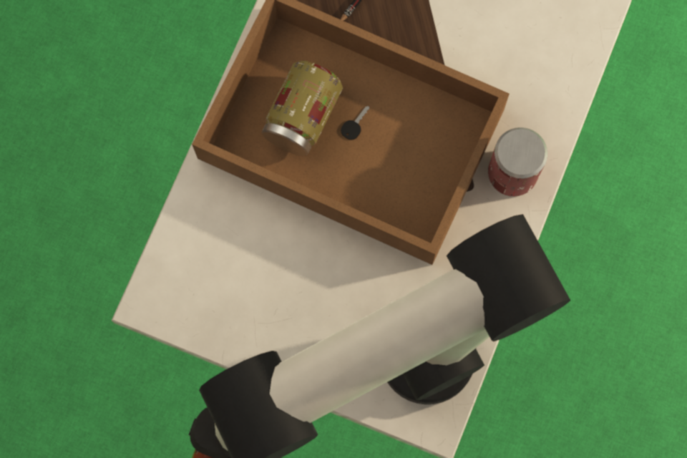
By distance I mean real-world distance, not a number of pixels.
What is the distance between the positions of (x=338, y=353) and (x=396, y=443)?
122.3 centimetres

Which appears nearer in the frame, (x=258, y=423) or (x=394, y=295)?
(x=258, y=423)

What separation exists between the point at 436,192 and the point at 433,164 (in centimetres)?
4.1

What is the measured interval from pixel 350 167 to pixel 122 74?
1074 mm

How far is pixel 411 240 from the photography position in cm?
195.9

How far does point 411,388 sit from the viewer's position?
186.8 centimetres

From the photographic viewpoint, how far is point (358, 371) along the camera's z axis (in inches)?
63.62

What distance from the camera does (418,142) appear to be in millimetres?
2066

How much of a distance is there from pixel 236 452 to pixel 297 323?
399 mm

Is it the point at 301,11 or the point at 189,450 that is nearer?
the point at 301,11

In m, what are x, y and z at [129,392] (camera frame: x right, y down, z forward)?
(-0.432, 0.331, 2.832)

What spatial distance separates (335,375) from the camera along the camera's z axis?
1617 mm

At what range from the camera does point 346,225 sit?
6.690ft

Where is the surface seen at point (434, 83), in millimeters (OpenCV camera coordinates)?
(135, -215, 2071)

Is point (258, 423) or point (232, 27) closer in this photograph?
point (258, 423)

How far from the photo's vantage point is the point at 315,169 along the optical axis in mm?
2058

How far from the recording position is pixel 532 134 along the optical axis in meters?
1.956
